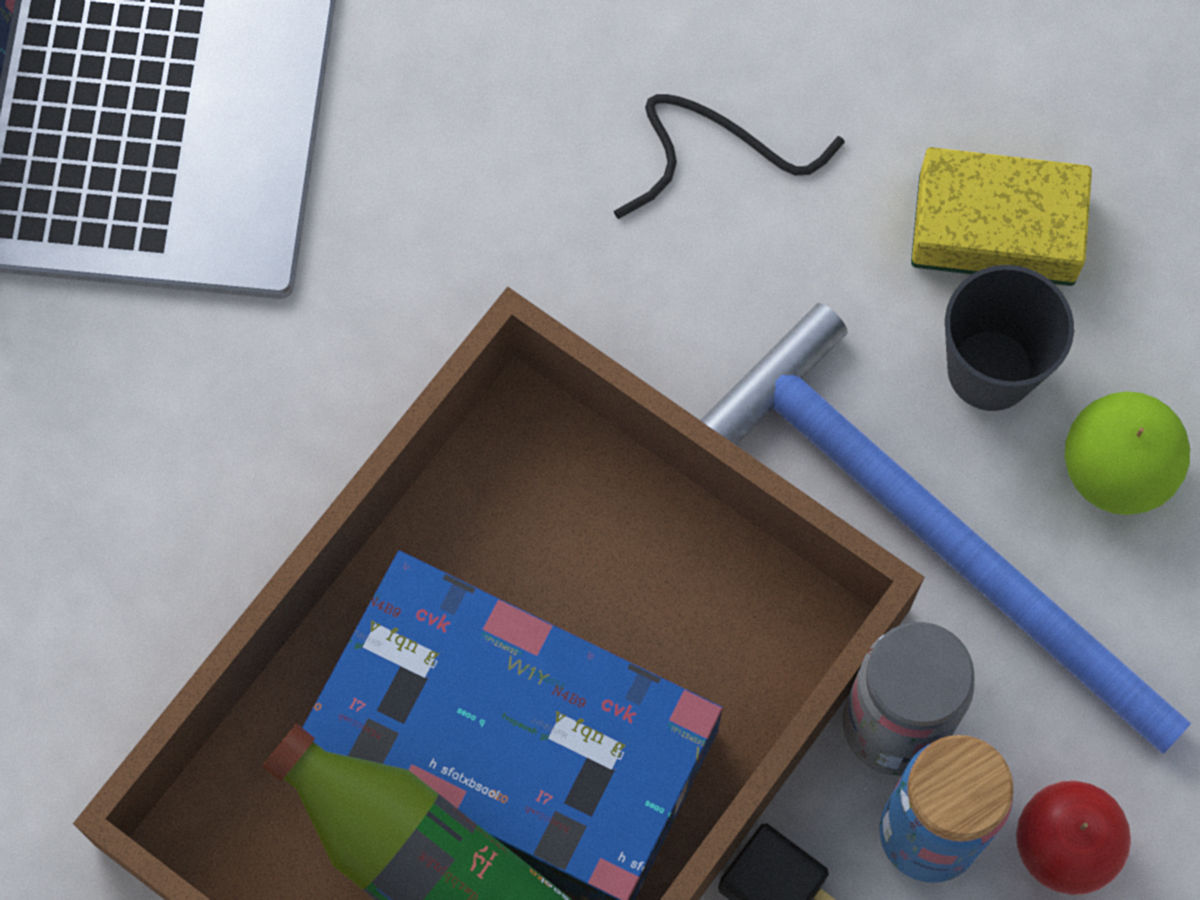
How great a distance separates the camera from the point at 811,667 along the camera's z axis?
1589 mm

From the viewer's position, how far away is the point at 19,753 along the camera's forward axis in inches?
61.94

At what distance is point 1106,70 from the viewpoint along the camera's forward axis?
1.716 metres

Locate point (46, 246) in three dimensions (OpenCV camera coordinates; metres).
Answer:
(-0.344, -0.126, 1.662)

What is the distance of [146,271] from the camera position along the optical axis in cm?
165.7

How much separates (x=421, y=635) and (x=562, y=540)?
128 mm

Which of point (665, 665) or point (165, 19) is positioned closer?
point (665, 665)

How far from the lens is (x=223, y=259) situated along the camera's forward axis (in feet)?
5.444

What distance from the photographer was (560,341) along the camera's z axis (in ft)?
5.170

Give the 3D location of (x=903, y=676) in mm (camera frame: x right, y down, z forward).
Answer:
(165, 123, 1456)

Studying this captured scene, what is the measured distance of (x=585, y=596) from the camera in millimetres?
1602

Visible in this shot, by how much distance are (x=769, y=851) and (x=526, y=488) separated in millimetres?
270

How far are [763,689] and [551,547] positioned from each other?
0.503ft

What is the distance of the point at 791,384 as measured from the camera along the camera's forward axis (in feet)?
5.317

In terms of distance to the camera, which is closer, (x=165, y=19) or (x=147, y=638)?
(x=147, y=638)

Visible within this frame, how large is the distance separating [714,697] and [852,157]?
1.190 feet

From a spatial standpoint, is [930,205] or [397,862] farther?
[930,205]
